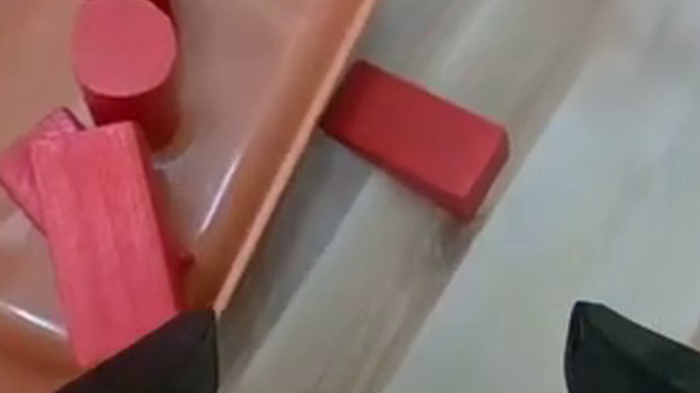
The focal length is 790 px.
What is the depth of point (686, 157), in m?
0.30
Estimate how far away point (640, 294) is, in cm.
28.9
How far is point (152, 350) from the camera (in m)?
0.09
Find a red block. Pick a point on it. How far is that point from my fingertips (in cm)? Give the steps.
Where the fingertips would meet: pixel (390, 350), depth ~ 11.0 cm
Red block: pixel (413, 137), depth ~ 27.1 cm
Ahead = object depth - fingertip depth = 27.1 - 11.0 = 16.1 cm
Right of the fingertips ~ 2.3 cm
Down from the fingertips ~ -4.4 cm
Distance = sqrt(ahead**2 + right**2 + down**2) = sqrt(16.1**2 + 2.3**2 + (-4.4)**2) = 16.8 cm
